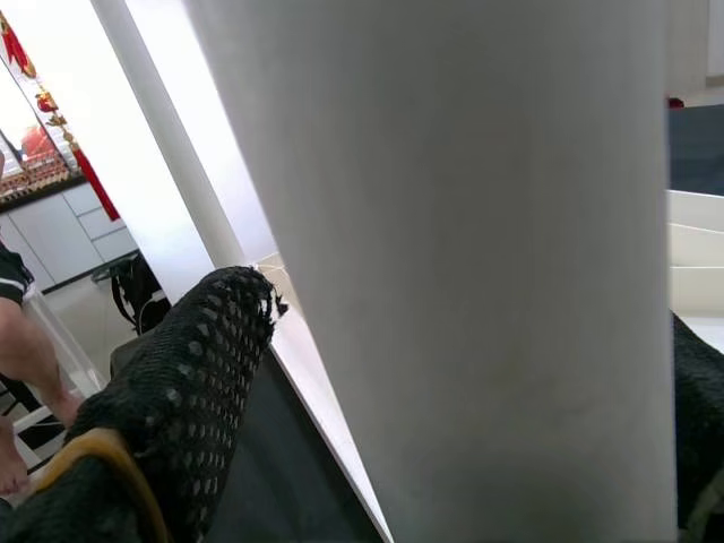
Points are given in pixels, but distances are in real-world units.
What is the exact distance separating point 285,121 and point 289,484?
262mm

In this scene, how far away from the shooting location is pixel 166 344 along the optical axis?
0.213 feet

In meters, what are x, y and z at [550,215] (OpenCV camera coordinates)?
(0.018, -0.005, 0.045)

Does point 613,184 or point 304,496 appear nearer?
point 613,184

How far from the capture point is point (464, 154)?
0.140 ft

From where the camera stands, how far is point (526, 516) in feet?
0.192

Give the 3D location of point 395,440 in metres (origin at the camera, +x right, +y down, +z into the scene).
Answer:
(0.004, 0.023, 0.060)

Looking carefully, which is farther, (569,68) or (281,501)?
(281,501)

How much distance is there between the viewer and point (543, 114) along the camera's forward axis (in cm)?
4.1

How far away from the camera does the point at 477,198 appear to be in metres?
0.044

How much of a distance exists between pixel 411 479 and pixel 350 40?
2.16 inches

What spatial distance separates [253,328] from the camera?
83 mm

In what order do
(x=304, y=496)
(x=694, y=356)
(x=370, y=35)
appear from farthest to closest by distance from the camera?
1. (x=304, y=496)
2. (x=694, y=356)
3. (x=370, y=35)

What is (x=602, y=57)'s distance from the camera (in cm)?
4.1

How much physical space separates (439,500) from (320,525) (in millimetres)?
203

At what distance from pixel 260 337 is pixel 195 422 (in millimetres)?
26

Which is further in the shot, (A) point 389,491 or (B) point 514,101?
(A) point 389,491

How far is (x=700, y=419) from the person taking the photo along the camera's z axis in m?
0.057

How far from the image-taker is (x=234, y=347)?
0.243ft

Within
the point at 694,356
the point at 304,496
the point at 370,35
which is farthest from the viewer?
the point at 304,496

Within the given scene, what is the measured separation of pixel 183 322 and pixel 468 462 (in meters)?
0.045

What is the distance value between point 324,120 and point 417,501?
5.3cm

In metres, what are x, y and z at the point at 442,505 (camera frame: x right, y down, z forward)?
(0.010, 0.033, 0.062)
